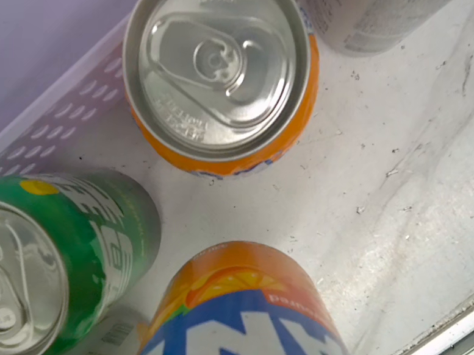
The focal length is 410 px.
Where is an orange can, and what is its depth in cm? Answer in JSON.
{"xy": [218, 45], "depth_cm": 11.4}
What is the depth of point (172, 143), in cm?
12.1
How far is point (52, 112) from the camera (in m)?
0.163
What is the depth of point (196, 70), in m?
0.116
